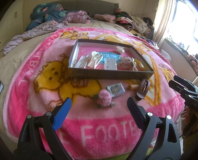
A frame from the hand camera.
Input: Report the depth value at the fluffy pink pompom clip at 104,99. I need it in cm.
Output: 16.2
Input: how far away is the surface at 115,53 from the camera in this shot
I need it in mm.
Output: 349
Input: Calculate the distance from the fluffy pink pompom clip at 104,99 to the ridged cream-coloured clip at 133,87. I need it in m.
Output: 0.110
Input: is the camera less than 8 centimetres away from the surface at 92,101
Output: no
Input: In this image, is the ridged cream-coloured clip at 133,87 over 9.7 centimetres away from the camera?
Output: yes
